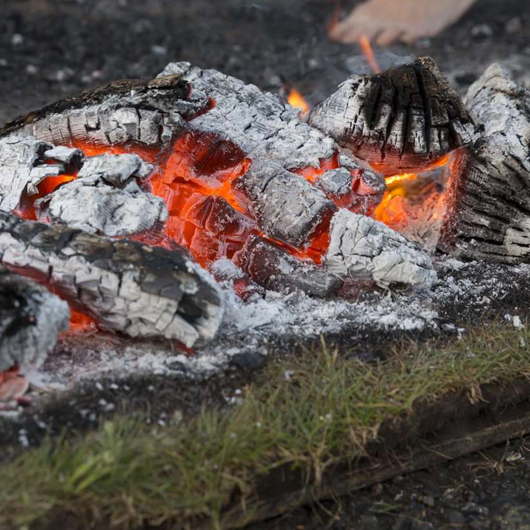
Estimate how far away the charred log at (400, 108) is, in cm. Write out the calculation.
Endpoints: (328, 136), (434, 61)
Physical size ≈ 29.0 cm
Size in the image = √((434 - 328)² + (136 - 61)²) = 130 px
Focal length ≈ 1080 px
Distance = focal length × physical size / size in the image = 1080 × 29.0 / 130 = 240.9 cm
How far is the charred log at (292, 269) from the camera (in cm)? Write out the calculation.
Endpoints: (240, 250), (329, 295)
Physical size ≈ 20.7 cm
Size in the image = √((329 - 240)² + (295 - 250)²) = 100 px
Distance = focal length × physical size / size in the image = 1080 × 20.7 / 100 = 223.6 cm
